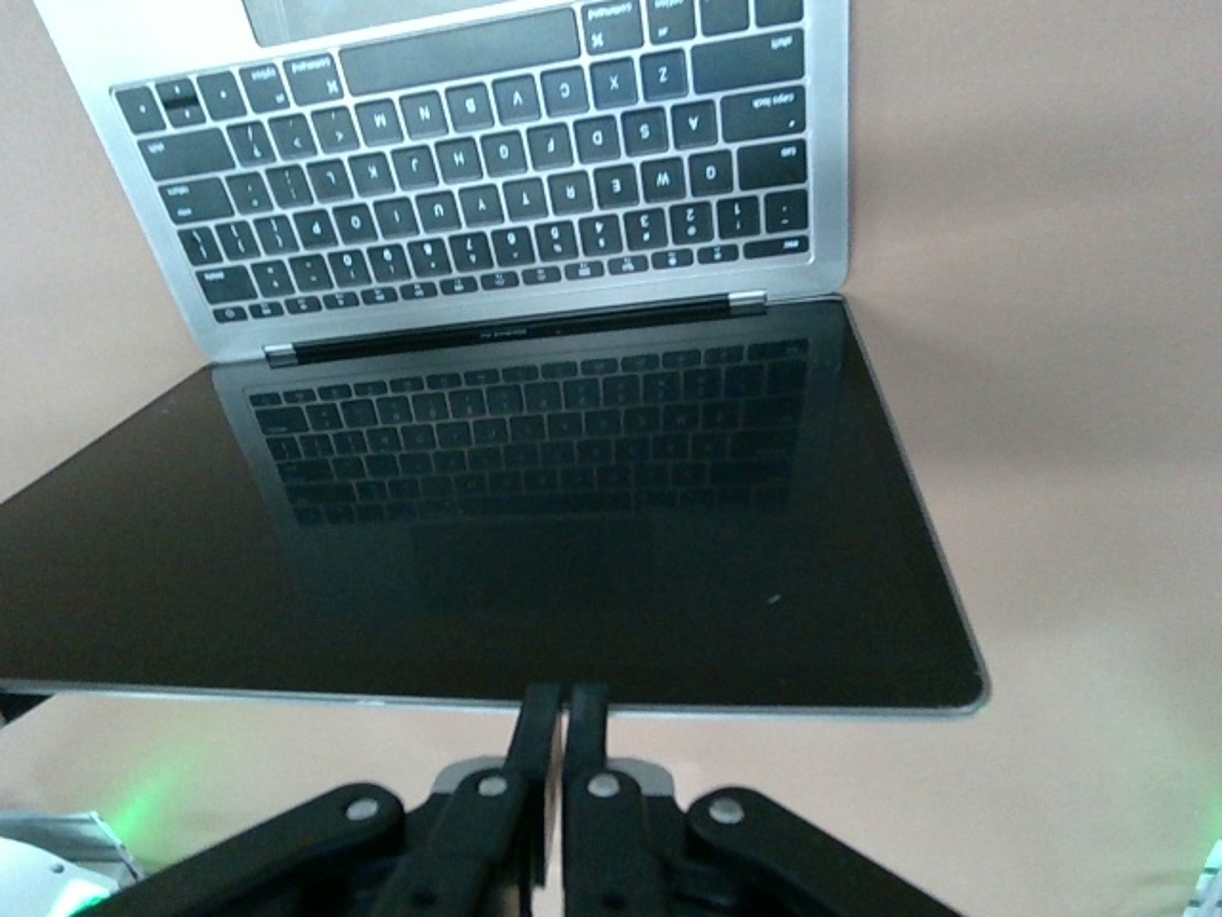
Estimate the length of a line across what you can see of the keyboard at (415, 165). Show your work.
Real span ≈ 27.1 cm
Opposite edges: (160, 197), (806, 118)
Span in the image = √((806 - 160)² + (197 - 118)²) = 651 px
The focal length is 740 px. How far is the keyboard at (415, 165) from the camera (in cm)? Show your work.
Depth = focal length × real span / span in the image = 740 × 27.1 / 651 = 30.8 cm
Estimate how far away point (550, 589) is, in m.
0.19
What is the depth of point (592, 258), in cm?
31.1
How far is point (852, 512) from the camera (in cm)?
19.8
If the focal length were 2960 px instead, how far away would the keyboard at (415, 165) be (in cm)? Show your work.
Depth = focal length × real span / span in the image = 2960 × 27.1 / 651 = 123.2 cm
